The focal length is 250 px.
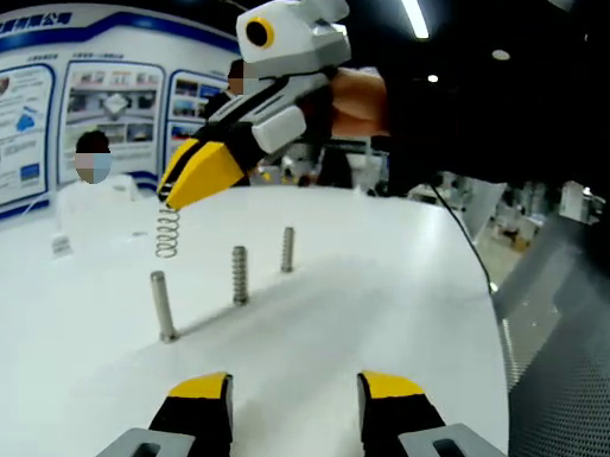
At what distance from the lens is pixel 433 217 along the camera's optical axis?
933mm

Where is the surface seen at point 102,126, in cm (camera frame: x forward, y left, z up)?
(138.7, 155.7, 87.1)

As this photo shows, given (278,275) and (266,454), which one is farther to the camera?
(278,275)

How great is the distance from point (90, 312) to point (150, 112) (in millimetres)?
2210

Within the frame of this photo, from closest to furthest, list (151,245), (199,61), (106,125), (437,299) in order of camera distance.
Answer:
1. (437,299)
2. (151,245)
3. (106,125)
4. (199,61)

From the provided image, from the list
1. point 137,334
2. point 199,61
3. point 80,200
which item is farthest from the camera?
point 199,61

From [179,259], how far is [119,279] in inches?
3.81

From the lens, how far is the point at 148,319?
185 millimetres

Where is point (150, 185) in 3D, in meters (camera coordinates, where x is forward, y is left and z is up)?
(1.917, 1.362, 0.417)

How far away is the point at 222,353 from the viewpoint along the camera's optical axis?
0.164m

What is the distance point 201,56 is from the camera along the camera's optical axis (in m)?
1.941

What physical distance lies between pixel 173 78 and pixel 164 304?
244.9 centimetres

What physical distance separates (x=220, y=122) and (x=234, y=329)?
165mm

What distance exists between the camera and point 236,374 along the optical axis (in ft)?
0.477

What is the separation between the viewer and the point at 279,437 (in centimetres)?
10.1

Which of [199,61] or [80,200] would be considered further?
[199,61]

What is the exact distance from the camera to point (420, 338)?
0.649ft

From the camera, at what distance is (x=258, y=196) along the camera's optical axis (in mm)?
991

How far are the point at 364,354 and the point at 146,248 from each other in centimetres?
35.9

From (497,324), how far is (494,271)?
2900mm

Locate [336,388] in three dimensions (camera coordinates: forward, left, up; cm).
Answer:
(14.2, -2.2, -10.5)

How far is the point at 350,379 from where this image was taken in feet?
0.494
